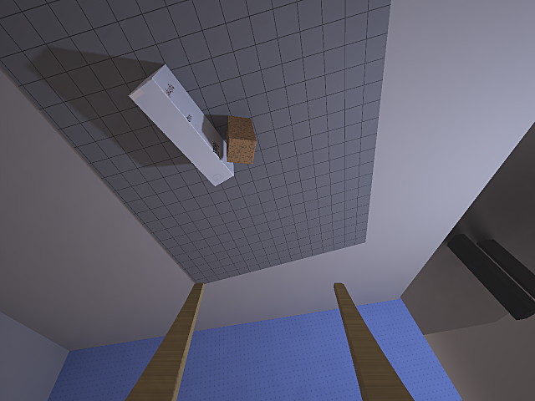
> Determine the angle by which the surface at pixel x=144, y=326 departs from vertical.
90 deg
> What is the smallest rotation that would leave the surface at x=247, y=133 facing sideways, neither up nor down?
0 deg
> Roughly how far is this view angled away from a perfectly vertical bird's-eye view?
41 deg
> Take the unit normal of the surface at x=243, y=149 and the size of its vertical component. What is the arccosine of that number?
0 deg
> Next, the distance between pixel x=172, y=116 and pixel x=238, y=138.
7 cm
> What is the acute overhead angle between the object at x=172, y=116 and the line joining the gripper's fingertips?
61 deg
